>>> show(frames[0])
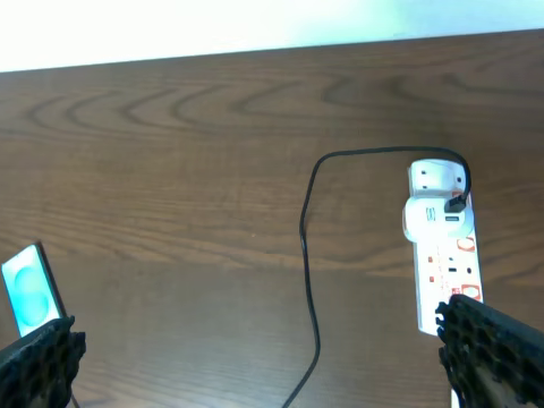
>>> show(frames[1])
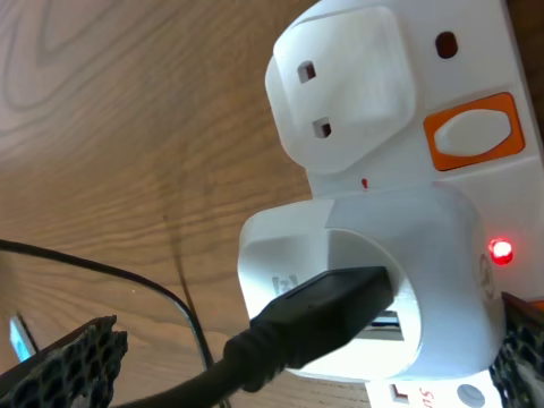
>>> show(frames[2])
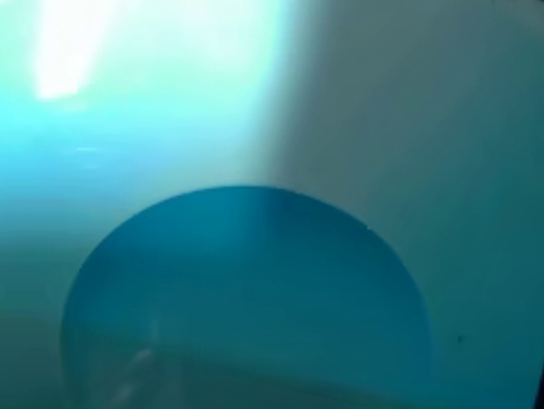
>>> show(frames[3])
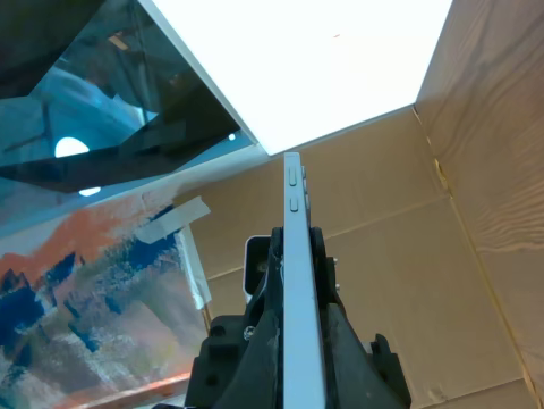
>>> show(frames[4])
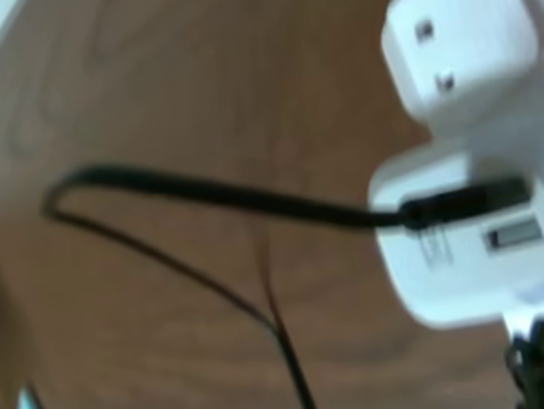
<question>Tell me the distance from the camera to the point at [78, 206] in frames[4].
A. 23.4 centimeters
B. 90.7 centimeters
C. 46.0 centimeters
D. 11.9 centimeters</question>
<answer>C. 46.0 centimeters</answer>
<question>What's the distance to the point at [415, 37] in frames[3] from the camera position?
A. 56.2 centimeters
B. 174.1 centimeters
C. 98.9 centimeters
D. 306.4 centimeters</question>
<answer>A. 56.2 centimeters</answer>
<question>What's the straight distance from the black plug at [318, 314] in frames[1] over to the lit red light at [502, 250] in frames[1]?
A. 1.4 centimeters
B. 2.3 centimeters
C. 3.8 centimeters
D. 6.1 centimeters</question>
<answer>D. 6.1 centimeters</answer>
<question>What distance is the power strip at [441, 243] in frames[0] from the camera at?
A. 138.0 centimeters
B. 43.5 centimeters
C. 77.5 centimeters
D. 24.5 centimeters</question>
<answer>B. 43.5 centimeters</answer>
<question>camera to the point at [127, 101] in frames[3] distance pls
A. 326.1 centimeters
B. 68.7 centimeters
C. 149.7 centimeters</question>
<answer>B. 68.7 centimeters</answer>
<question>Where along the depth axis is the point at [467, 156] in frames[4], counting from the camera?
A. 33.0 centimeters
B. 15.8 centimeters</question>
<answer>B. 15.8 centimeters</answer>
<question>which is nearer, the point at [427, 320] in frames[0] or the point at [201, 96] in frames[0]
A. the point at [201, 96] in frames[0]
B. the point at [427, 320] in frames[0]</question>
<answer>B. the point at [427, 320] in frames[0]</answer>
